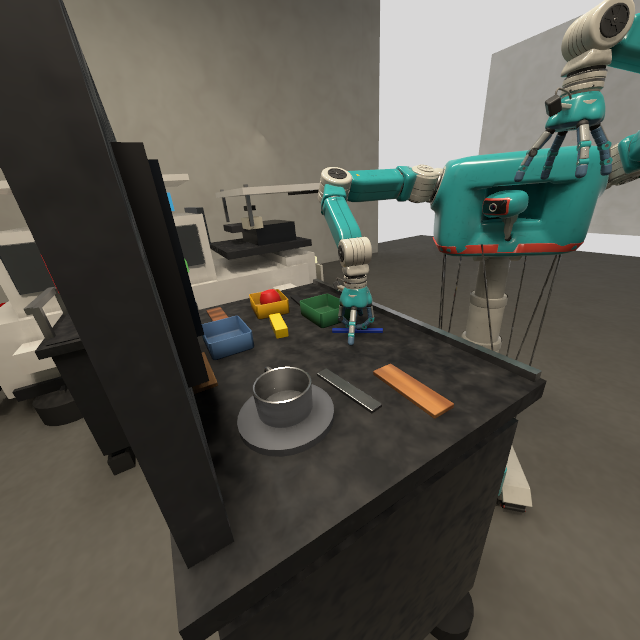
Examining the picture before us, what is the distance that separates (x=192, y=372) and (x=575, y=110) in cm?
76.0

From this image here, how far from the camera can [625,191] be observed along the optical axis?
5926 mm

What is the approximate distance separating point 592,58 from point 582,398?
2.008m

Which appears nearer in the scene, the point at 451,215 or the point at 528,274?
the point at 451,215

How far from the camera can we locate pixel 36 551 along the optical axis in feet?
3.969

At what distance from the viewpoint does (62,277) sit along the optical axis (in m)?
0.178

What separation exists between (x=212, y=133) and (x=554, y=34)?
25.673 feet

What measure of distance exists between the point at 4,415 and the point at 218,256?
10.542 ft

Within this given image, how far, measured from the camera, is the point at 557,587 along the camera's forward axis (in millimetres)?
983

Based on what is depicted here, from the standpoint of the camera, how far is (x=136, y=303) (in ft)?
0.665

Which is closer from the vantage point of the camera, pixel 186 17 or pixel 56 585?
pixel 56 585

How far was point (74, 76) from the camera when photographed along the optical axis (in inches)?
6.06

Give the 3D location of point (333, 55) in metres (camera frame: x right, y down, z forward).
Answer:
(0.217, -4.257, 4.598)

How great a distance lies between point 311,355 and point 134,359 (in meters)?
0.504

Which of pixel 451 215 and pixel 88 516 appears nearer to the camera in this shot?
pixel 451 215

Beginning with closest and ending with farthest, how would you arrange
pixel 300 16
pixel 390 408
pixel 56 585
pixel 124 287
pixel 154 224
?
1. pixel 124 287
2. pixel 154 224
3. pixel 390 408
4. pixel 56 585
5. pixel 300 16

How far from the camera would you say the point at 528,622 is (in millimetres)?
911

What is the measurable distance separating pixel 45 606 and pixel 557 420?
248.9 centimetres

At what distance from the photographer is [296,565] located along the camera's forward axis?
1.073 feet

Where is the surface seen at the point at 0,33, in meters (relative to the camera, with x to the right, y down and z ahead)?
(-0.154, -0.138, 0.138)

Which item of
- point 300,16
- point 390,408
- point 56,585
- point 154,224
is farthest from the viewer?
point 300,16

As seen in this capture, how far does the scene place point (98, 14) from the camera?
322.5cm

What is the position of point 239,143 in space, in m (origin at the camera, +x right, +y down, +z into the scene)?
(-1.220, -2.675, 4.329)
